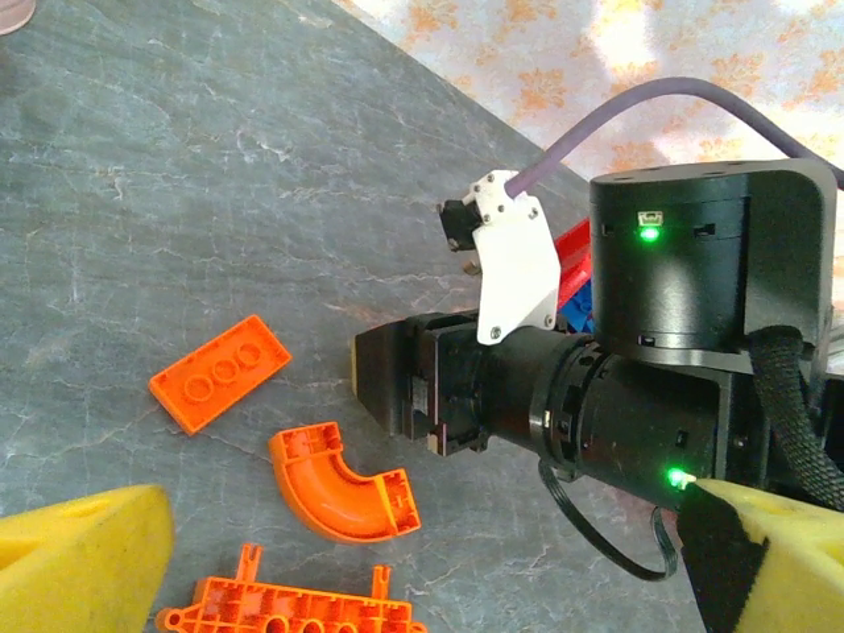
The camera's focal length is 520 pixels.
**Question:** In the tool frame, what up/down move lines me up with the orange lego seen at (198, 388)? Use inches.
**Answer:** 2.6 in down.

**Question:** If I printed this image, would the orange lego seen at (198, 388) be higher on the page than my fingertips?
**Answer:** Yes.

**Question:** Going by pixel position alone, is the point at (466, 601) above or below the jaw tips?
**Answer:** Below.

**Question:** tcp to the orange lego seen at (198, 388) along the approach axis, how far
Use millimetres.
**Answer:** About 138 mm.

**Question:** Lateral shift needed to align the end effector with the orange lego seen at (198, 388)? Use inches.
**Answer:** 4.2 in left.

